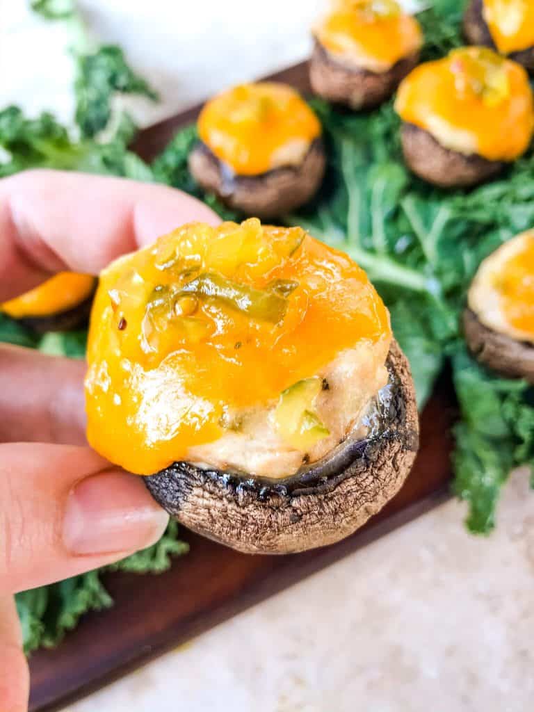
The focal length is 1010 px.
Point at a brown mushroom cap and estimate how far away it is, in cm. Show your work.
Position in the image: (305, 491)
Edges: (188, 527), (416, 439)
Size in the image = √((416 − 188)² + (527 − 439)²) = 244 px
True size ≈ 3.7 cm
Distance = focal length × true size ÷ size in the image = 1010 × 3.7 ÷ 244 = 15.3 cm
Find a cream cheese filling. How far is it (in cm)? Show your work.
Position in the image: (329, 409)
Edges: (206, 468), (386, 370)
Size in the image = √((386 − 206)² + (468 − 370)²) = 205 px
True size ≈ 2.9 cm
Distance = focal length × true size ÷ size in the image = 1010 × 2.9 ÷ 205 = 14.3 cm
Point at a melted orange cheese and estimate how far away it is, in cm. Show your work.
Position in the image: (215, 336)
Edges: (87, 402), (354, 263)
Size in the image = √((354 − 87)² + (402 − 263)²) = 301 px
True size ≈ 4.2 cm
Distance = focal length × true size ÷ size in the image = 1010 × 4.2 ÷ 301 = 14.1 cm
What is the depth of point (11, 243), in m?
0.211
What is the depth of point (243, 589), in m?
0.221
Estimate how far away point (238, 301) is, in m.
0.136
